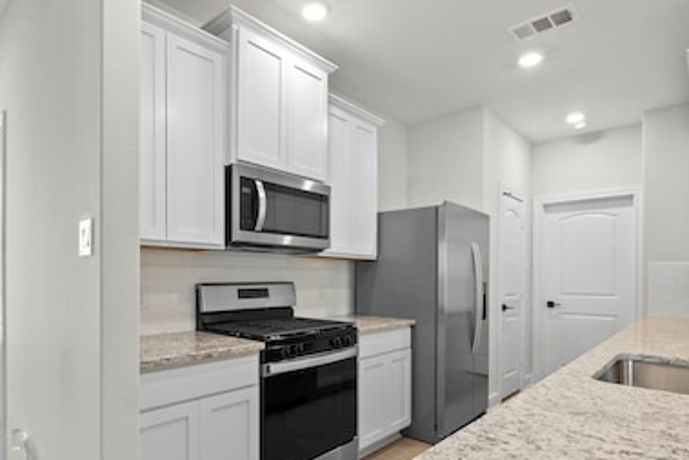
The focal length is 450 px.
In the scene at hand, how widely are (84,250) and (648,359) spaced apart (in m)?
1.99

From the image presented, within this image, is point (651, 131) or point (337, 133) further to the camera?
point (651, 131)

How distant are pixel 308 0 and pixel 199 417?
2.14m

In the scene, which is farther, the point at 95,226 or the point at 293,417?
the point at 293,417

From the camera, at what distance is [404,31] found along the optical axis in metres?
2.90

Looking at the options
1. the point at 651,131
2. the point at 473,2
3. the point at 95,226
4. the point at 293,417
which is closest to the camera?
the point at 95,226

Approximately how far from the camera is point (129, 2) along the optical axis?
1.47 m

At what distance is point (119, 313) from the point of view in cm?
132

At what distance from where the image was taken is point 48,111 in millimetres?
1755

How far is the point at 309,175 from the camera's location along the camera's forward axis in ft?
9.09

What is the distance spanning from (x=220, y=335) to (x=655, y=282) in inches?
140

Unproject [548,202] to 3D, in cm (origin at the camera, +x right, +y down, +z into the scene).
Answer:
(205, -23, 489)

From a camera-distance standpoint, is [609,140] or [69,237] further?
[609,140]

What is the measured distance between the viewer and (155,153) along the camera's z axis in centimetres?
203

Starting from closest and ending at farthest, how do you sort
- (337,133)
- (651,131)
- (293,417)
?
(293,417)
(337,133)
(651,131)

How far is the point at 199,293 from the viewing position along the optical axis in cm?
241

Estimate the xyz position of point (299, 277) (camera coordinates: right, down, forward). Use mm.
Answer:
(-335, 352, 3139)

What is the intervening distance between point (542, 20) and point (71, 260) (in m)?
2.76

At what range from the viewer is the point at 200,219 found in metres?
2.17

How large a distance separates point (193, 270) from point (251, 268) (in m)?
0.43

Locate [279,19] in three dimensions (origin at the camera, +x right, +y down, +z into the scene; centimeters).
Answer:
(-39, -115, 270)

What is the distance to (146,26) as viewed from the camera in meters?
2.05

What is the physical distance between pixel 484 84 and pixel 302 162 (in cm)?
172
